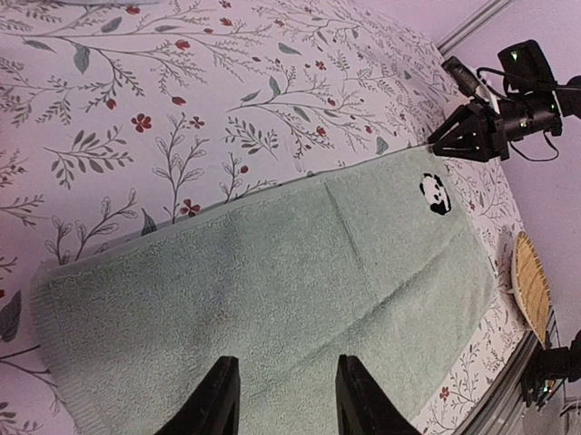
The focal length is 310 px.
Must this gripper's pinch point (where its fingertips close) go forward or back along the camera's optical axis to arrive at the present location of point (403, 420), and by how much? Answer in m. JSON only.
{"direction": "back", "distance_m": 0.037}

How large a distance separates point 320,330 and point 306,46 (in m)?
0.33

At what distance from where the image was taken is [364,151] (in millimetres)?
332

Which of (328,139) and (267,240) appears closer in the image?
(267,240)

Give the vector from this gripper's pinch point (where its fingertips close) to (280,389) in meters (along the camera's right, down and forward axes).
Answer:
(-0.006, 0.073, 0.102)

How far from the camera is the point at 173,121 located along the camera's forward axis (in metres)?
0.23

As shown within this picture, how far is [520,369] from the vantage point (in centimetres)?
37.7

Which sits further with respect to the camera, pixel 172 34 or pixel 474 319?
pixel 474 319

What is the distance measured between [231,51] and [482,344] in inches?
18.64

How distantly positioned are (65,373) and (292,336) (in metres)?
0.16

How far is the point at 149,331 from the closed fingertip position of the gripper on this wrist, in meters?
0.12

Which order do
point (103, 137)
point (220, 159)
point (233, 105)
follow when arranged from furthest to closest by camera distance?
point (233, 105) > point (220, 159) > point (103, 137)

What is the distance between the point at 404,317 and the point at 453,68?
0.997 feet

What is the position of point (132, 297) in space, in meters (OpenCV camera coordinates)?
(-0.097, 0.053, 0.172)

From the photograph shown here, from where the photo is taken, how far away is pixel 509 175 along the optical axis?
59.3 centimetres

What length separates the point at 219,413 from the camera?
7.1 cm

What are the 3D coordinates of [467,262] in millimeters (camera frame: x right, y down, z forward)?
(243, 67, 369)

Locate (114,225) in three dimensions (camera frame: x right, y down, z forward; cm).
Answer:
(-11.3, 0.8, 18.1)

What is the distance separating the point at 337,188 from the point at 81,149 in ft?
0.73

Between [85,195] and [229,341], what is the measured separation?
0.451ft

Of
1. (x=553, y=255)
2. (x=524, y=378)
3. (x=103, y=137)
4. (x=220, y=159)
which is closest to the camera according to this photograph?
(x=103, y=137)

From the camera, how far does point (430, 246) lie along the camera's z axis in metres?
0.34

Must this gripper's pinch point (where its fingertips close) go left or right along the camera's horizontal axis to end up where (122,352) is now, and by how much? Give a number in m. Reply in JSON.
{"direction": "left", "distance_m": 0.101}

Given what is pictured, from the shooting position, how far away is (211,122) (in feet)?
0.81

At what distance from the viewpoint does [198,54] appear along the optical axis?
26.4cm

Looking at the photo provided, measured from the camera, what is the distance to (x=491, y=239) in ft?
1.43

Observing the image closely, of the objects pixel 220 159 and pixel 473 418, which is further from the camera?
pixel 473 418
